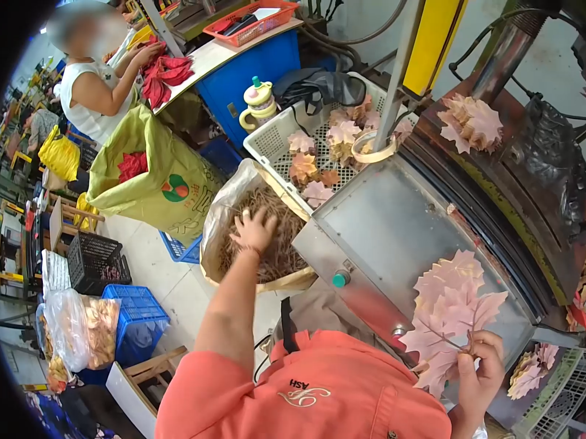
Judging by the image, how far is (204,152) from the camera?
1.234m

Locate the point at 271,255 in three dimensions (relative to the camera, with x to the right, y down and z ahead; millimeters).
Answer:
(-54, 88, 551)

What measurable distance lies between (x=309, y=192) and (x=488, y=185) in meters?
0.490

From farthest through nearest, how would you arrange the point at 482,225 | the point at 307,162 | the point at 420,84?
1. the point at 307,162
2. the point at 482,225
3. the point at 420,84

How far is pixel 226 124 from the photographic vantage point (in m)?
0.840

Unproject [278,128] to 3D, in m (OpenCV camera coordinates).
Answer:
(-0.053, -0.297, 0.698)

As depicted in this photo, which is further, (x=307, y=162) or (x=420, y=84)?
(x=307, y=162)

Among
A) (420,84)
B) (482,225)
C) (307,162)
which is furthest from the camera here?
(307,162)

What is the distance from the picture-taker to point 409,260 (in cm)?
33.8

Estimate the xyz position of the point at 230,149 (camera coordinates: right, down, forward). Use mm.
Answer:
(-317, -345, 1053)

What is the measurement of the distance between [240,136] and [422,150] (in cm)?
75.3

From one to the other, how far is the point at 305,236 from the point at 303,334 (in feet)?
0.608

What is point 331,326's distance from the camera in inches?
15.26

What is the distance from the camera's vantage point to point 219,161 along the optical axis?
48.35 inches

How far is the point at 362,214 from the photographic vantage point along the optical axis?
37.3cm

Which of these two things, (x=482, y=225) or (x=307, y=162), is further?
(x=307, y=162)

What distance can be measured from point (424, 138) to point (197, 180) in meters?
0.729

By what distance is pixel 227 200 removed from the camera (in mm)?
589

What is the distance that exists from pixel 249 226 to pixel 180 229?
48.3 cm

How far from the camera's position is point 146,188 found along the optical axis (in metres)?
0.568

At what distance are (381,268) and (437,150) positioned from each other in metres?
0.227

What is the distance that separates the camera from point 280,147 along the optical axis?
0.776 metres
